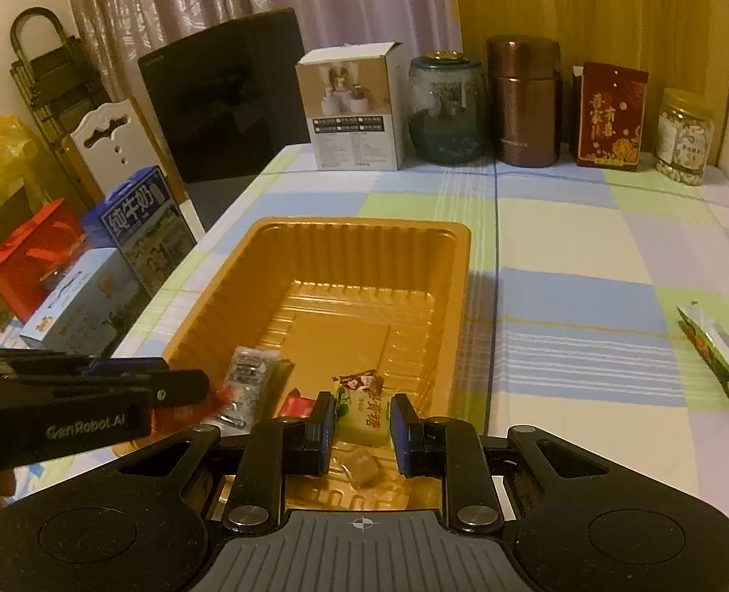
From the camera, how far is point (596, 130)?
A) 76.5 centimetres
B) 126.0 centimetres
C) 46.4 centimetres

C

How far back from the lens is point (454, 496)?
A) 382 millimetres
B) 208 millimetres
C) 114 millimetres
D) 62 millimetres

D

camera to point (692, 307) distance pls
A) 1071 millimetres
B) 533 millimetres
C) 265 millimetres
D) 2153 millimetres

C

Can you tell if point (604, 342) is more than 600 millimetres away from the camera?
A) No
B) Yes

A

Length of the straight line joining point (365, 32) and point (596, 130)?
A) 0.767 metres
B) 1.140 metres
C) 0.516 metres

B

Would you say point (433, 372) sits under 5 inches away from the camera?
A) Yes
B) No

B

